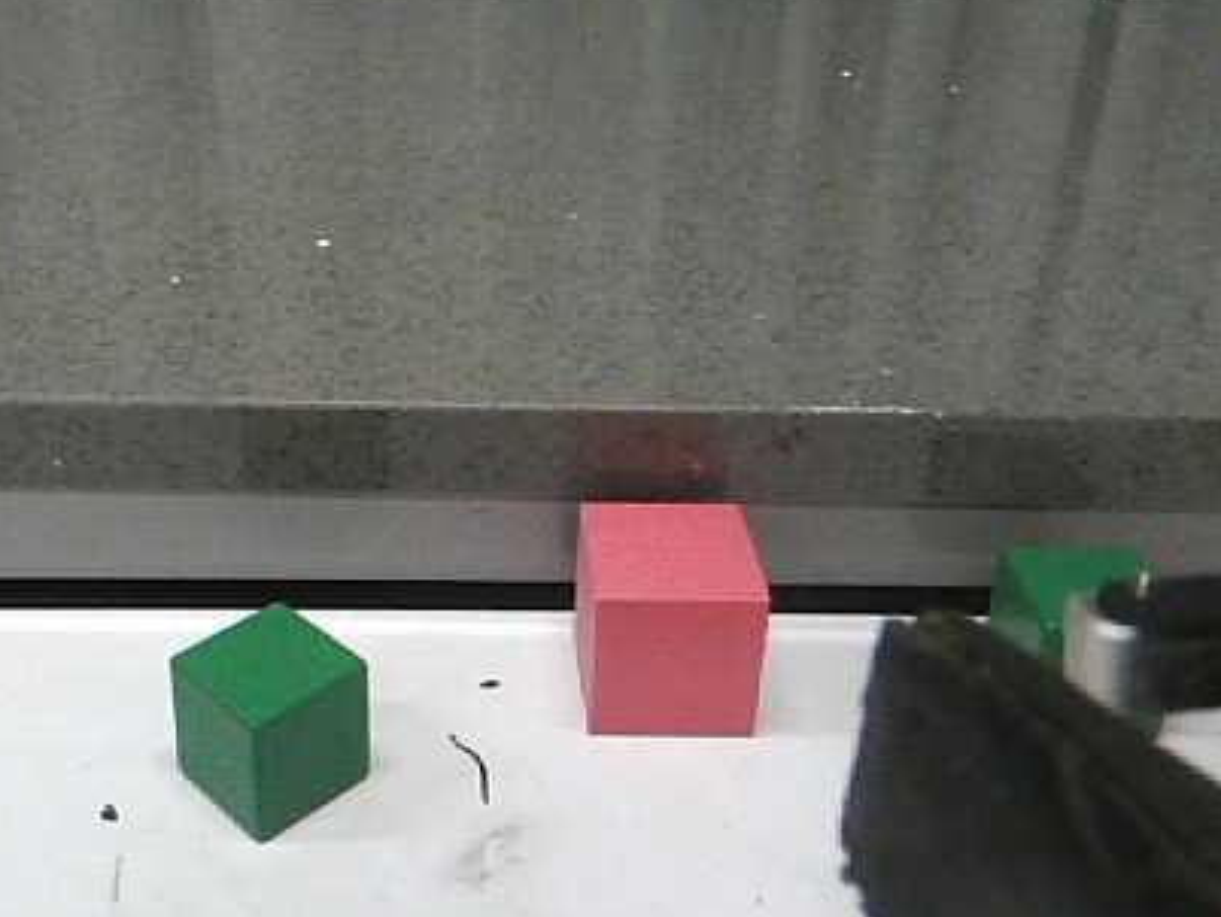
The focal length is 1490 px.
Operator: I'm wondering whether the pink cube at (672, 596) is less wide than 4.3 centimeters.
[a] No [b] Yes
Robot: a
Operator: Can I get the width of the green cube at (268, 696)?
[a] 2.5 centimeters [b] 5.1 centimeters [c] 3.6 centimeters [d] 7.3 centimeters
Robot: d
